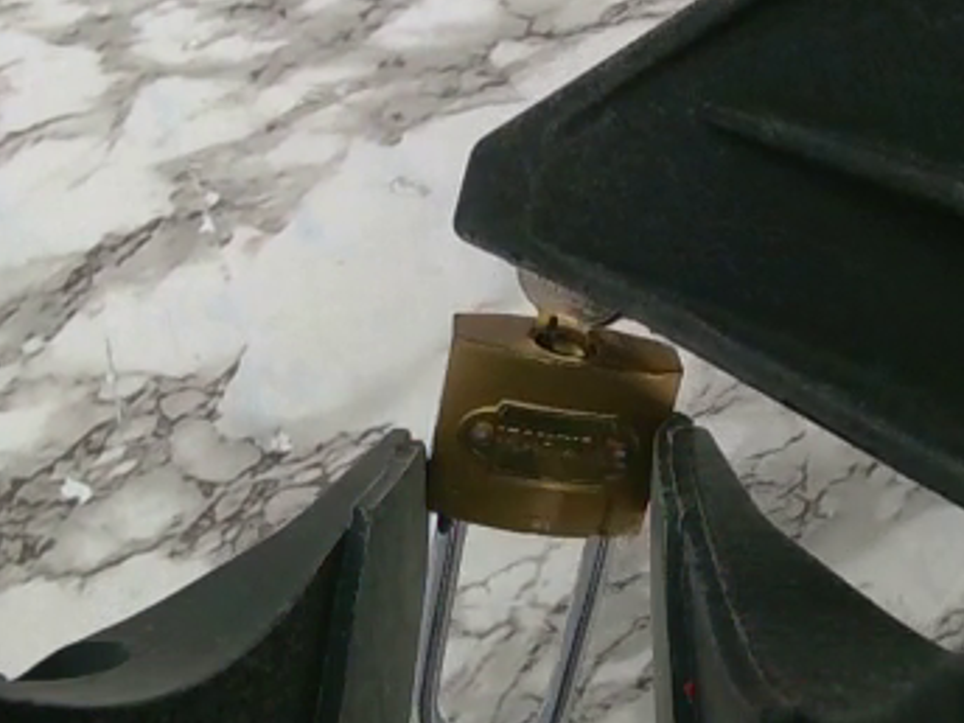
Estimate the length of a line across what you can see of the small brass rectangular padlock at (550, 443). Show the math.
Physical span ≈ 2.7 cm
Edge pixels: (534, 532), (572, 325)
Span in pixels = sqrt((572 - 534)^2 + (532 - 325)^2) = 210 px
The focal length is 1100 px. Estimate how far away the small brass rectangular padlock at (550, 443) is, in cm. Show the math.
Depth = focal length * physical span / span in pixels = 1100 * 2.7 / 210 = 14.1 cm
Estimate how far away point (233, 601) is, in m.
0.088
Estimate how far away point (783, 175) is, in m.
0.112
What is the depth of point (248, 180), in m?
0.339
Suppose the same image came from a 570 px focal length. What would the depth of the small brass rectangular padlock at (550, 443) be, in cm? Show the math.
Depth = focal length * physical span / span in pixels = 570 * 2.7 / 210 = 7.3 cm
